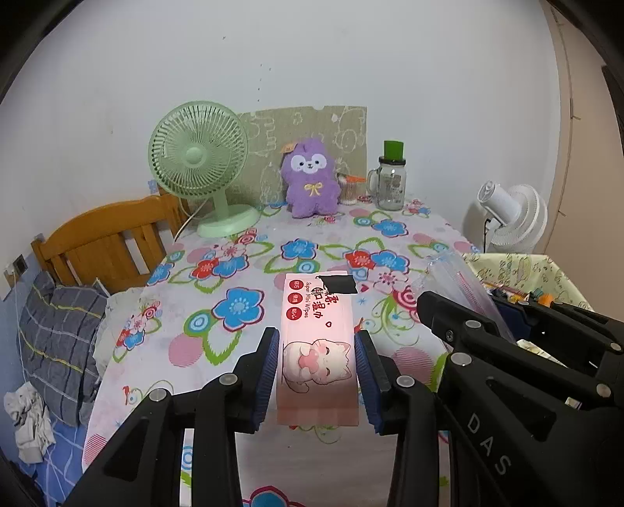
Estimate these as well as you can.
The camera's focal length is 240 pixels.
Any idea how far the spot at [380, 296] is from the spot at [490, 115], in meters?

Around 0.843 m, point to point.

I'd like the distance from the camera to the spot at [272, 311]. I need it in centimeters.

About 33.7 cm.

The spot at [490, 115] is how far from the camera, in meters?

It's about 0.556 m away.

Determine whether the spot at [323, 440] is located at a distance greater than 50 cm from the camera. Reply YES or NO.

NO.

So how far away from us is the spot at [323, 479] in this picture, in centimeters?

Roughly 15.7 cm from the viewpoint.

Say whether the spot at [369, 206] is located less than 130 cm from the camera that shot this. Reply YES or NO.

YES.

